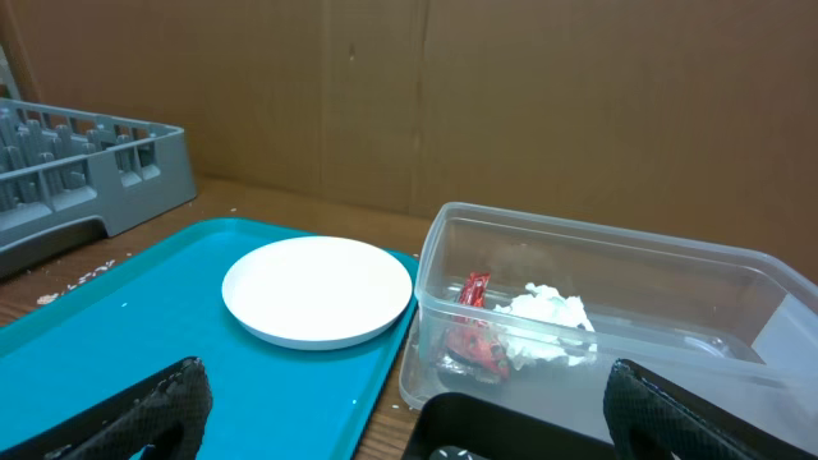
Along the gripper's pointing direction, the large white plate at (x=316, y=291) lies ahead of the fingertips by 290 millimeters.
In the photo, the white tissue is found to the right of the gripper.
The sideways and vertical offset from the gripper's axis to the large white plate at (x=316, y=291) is 94 millimeters to the left and 167 millimeters down.
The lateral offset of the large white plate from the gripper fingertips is 94 millimeters to the left.
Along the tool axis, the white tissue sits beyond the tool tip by 246 millimeters.
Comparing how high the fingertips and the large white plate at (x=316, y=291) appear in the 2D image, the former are lower.
